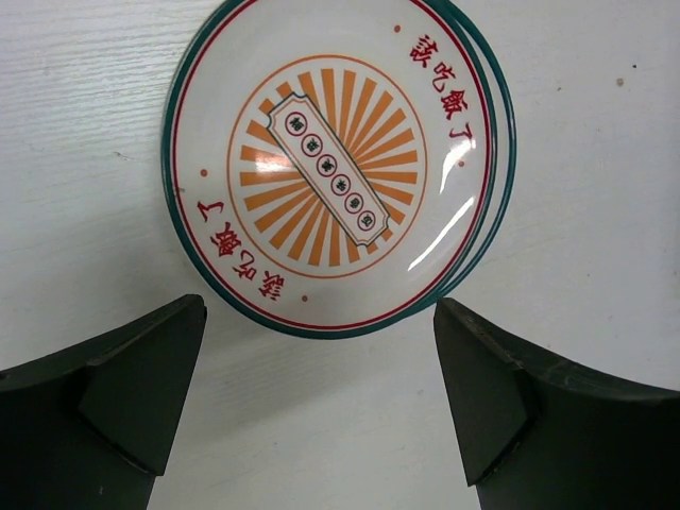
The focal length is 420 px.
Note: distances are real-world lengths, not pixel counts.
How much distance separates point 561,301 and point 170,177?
28.8 centimetres

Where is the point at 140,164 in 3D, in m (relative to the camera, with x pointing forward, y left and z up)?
(0.195, 0.090, 0.045)

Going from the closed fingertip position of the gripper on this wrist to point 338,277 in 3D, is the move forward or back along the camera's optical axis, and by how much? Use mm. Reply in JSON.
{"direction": "forward", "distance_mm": 81}

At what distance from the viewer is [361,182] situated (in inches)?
8.77

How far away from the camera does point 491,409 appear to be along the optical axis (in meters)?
0.096

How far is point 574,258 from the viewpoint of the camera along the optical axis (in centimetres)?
30.9

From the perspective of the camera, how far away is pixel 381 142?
22.2 centimetres

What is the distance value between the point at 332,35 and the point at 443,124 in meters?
0.077

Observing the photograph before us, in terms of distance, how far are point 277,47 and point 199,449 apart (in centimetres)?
21.9

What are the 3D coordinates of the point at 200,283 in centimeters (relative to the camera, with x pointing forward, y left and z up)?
(21.8, 6.9, -1.3)

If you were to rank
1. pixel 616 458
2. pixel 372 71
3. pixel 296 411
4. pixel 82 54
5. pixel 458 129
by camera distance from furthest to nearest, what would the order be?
pixel 296 411 → pixel 458 129 → pixel 372 71 → pixel 82 54 → pixel 616 458

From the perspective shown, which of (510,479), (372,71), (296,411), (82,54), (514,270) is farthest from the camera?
(514,270)

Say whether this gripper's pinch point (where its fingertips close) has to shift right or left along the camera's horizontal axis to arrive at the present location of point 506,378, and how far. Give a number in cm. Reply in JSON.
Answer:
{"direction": "right", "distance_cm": 4.2}

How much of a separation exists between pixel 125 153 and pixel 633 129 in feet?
1.104

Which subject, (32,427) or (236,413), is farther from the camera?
(236,413)

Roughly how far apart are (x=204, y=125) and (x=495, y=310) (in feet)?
0.740

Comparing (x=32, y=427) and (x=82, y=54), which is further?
(x=82, y=54)

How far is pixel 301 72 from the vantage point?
0.197 m

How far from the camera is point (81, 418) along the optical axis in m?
0.080

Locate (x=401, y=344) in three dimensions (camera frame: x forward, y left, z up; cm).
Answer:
(27.2, -4.5, -5.6)

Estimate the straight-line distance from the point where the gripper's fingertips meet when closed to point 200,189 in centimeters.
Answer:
8.0

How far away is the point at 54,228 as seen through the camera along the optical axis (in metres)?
0.189

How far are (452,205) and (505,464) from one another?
6.94 inches

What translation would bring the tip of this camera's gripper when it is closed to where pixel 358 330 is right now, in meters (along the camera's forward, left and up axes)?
(0.080, -0.020, -0.023)

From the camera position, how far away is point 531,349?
3.72 inches

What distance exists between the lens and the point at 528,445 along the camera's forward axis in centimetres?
7.7

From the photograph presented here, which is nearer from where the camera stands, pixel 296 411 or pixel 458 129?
pixel 458 129
